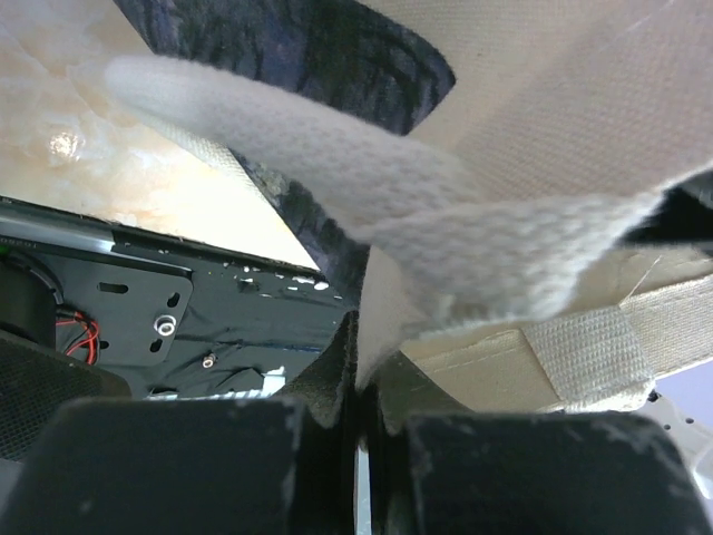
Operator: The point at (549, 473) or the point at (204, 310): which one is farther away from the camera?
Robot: The point at (204, 310).
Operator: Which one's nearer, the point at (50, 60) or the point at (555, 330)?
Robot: The point at (555, 330).
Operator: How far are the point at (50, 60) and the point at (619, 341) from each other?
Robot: 259 mm.
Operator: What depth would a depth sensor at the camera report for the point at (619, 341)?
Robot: 148 mm.
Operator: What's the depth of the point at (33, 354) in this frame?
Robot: 146 mm.
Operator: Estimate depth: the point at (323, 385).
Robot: 88 mm.
